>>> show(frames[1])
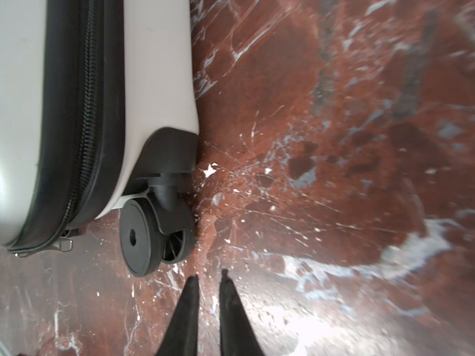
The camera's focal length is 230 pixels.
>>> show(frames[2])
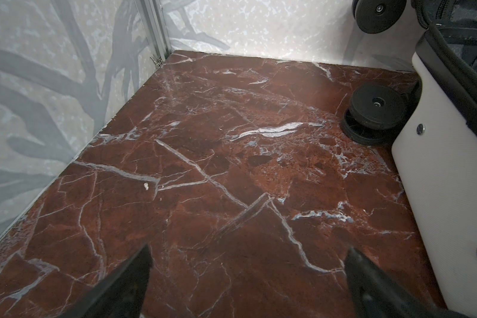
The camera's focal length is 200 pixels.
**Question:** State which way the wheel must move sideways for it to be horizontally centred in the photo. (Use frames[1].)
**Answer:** right

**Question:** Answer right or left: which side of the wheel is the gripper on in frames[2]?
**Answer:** left

